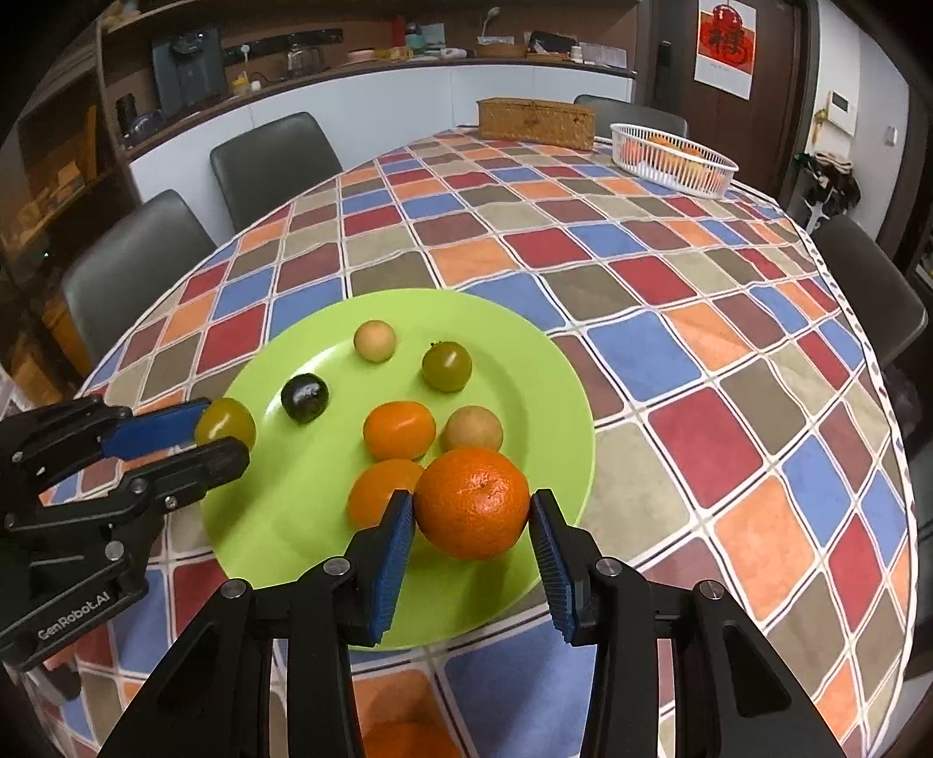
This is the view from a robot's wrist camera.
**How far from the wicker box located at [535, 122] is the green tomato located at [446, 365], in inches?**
~27.7 inches

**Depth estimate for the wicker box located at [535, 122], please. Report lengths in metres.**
~0.579 metres

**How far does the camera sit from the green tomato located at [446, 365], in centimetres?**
~19.2 centimetres

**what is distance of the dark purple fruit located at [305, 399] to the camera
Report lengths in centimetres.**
~18.6 centimetres

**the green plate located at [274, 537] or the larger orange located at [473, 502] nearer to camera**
the larger orange

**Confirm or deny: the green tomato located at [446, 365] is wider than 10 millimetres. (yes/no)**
yes

